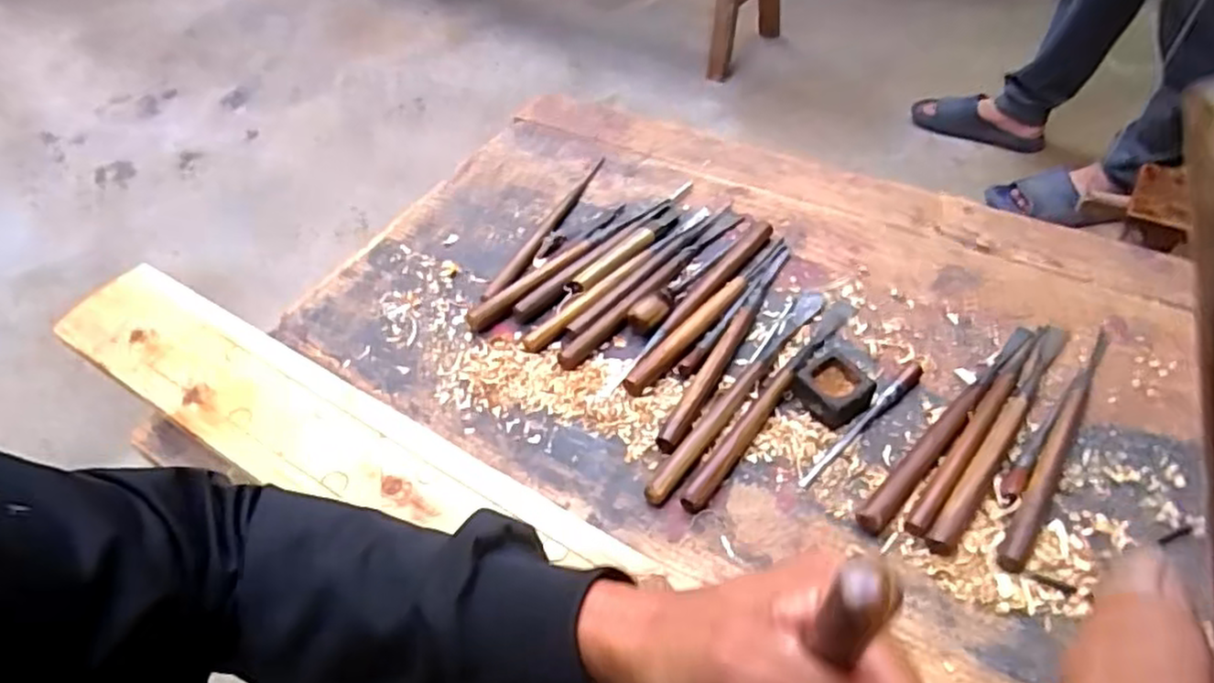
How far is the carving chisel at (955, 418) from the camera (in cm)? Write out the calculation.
Endpoints: (1034, 331), (861, 530)
True size ~ 20.1 cm
Size in pixels = sqrt((1034 - 861)**2 + (530 - 331)**2) = 264 px
Focal length ~ 720 px
Distance = focal length * true size / size in pixels = 720 * 20.1 / 264 = 54.8 cm
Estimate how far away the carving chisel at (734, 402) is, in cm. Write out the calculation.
Endpoints: (816, 293), (647, 502)
True size ~ 21.8 cm
Size in pixels = sqrt((816 - 647)**2 + (502 - 293)**2) = 269 px
Distance = focal length * true size / size in pixels = 720 * 21.8 / 269 = 58.3 cm
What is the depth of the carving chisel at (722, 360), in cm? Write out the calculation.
Endpoints: (784, 241), (661, 451)
True size ~ 20.9 cm
Size in pixels = sqrt((784 - 661)**2 + (451 - 241)**2) = 243 px
Distance = focal length * true size / size in pixels = 720 * 20.9 / 243 = 61.9 cm
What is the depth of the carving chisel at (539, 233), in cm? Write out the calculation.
Endpoints: (605, 159), (486, 300)
True size ~ 19.0 cm
Size in pixels = sqrt((605 - 486)**2 + (300 - 159)**2) = 185 px
Distance = focal length * true size / size in pixels = 720 * 19.0 / 185 = 73.9 cm
